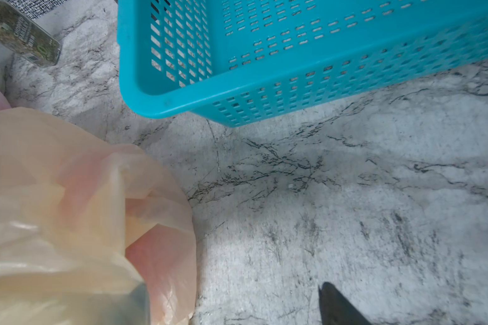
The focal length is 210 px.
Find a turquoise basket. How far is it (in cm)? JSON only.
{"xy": [378, 48], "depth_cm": 9.6}
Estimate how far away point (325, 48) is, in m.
0.101
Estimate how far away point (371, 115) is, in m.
0.185
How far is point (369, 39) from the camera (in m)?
0.094
